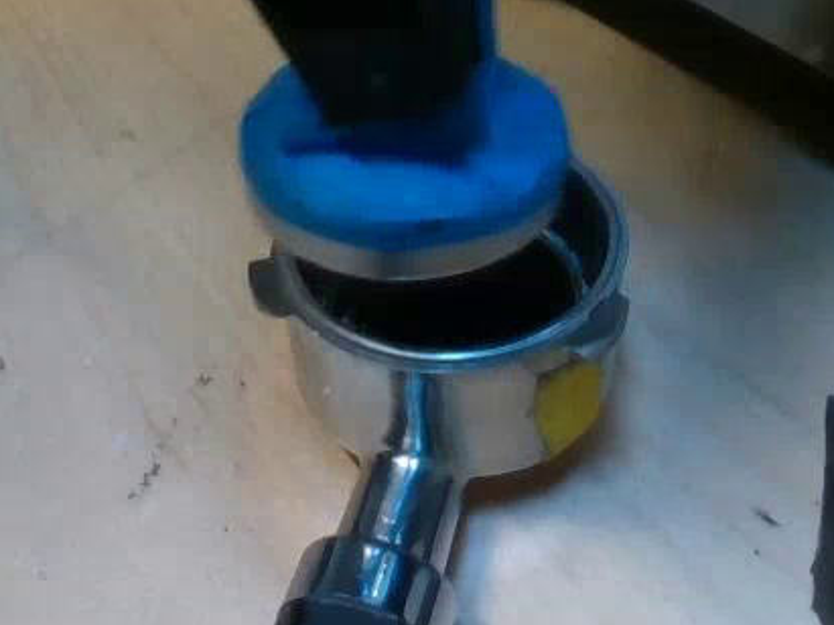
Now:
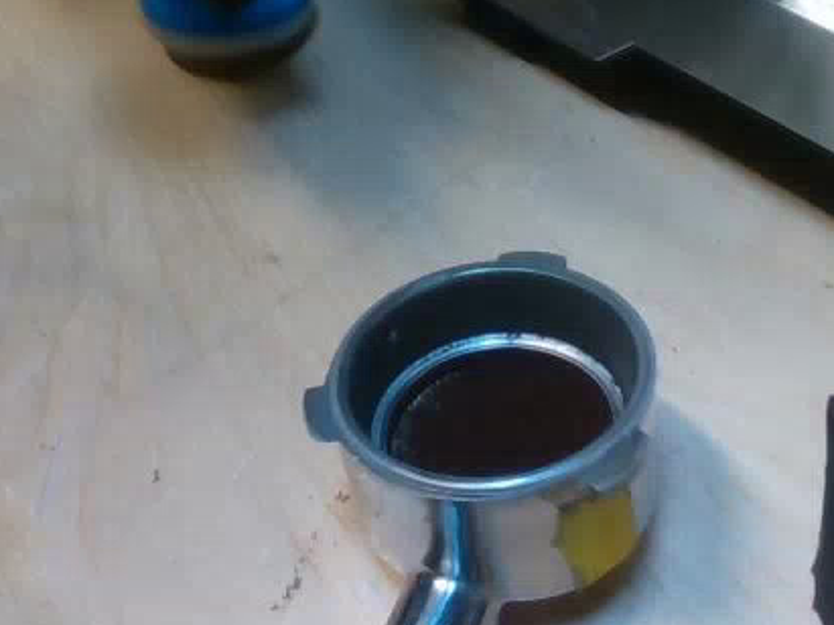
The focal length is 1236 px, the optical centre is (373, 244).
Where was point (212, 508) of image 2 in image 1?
[63, 396]
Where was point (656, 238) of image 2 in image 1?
hidden
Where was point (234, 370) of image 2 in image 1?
[87, 252]
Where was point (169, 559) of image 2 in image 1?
[16, 450]
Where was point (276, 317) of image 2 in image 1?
[133, 196]
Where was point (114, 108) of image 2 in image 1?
out of view
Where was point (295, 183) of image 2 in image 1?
[153, 57]
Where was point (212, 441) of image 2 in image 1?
[63, 326]
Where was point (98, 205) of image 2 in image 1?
out of view
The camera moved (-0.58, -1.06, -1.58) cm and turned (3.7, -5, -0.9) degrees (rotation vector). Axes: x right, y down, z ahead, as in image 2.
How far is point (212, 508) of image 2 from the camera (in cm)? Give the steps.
In image 1: (63, 396)
Lens distortion: small
Without the rotation = (63, 396) rotated by (-3.7, 5, 0.9) degrees = (170, 470)
Shift in x = 170 - 212 = -42 px
Pixels from centre = 170 - 373 = -203 px
Depth = (focal length * move right - pixels from centre * move ahead) / shift = (1236 * (-0.58) - (-203) * (-1.58)) / (-42) = (-716.88 - 320.74) / (-42) = -1037.62 / (-42) = 24.7 cm
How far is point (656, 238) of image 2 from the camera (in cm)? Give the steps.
In image 1: hidden, so can't triangulate
Estimated depth: about 29.8 cm
